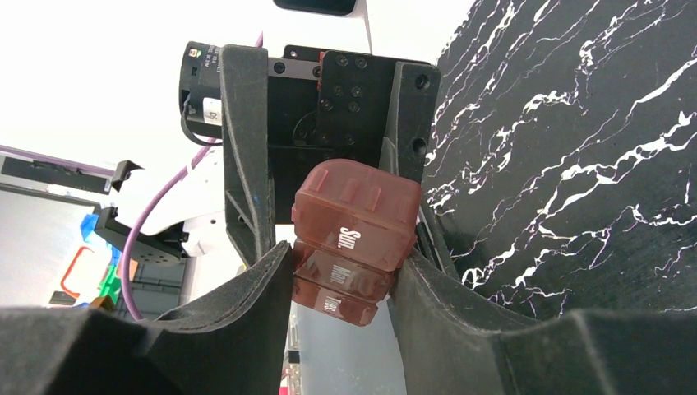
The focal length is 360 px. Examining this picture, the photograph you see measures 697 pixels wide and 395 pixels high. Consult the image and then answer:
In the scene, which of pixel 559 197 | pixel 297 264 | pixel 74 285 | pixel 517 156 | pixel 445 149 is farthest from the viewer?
pixel 74 285

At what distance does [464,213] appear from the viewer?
485mm

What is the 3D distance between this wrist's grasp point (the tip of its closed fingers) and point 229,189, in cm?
8.0

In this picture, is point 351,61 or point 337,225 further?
point 351,61

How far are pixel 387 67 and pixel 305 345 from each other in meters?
0.786

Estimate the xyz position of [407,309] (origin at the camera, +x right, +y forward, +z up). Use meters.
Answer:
(0.019, 0.114, -0.035)

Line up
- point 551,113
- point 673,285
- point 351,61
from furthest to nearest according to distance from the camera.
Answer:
point 551,113 > point 673,285 > point 351,61

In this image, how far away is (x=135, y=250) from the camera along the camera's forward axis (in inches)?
17.19

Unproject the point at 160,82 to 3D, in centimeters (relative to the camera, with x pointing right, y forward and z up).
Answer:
(-34.6, 65.0, 21.7)

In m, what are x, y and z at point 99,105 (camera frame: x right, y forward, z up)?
(-0.476, 0.671, 0.181)

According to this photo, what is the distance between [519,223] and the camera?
404 mm

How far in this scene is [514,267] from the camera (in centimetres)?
39.6

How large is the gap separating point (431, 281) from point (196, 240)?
1.418ft

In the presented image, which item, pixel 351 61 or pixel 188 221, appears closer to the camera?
pixel 351 61

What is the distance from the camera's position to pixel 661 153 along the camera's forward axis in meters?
0.298

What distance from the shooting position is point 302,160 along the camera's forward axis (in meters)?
0.202

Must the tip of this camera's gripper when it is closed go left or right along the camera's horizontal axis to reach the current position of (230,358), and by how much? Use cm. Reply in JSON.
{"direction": "left", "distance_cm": 2.1}

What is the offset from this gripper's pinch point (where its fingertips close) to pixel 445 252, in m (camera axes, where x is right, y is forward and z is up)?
(0.135, 0.342, -0.051)

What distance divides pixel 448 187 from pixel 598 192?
0.213m

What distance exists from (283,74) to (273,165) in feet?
0.160

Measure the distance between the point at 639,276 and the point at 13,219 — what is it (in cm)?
311.0

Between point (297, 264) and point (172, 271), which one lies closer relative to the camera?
point (297, 264)

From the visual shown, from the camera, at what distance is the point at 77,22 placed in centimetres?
56.2

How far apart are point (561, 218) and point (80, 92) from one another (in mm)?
797

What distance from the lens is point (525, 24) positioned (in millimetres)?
464

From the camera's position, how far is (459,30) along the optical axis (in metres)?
0.592

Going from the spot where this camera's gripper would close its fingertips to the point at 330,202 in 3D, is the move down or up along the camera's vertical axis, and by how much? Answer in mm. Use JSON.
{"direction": "up", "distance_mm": 19}
